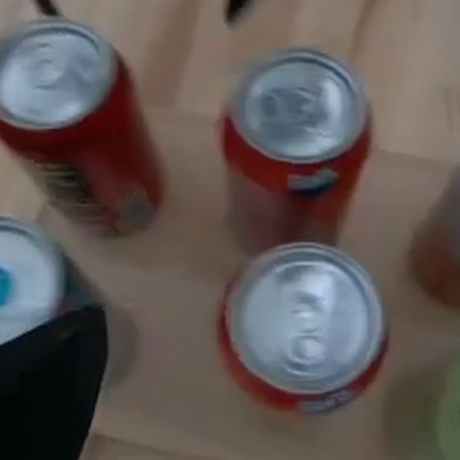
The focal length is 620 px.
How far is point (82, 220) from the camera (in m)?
0.331
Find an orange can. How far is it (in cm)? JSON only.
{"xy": [296, 114], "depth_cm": 24.8}
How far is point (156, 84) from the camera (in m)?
0.447
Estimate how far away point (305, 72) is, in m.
0.257
